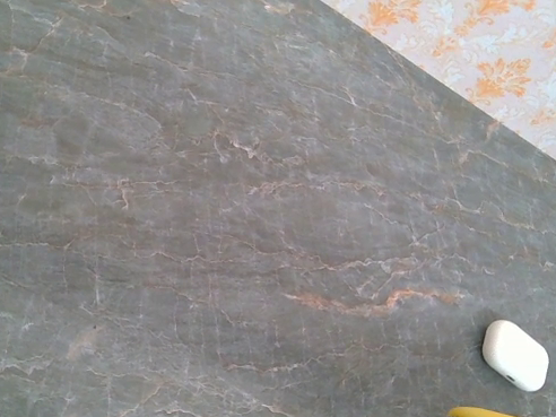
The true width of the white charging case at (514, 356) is 0.060 metres.
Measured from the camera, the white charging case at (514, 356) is 0.361 metres away.
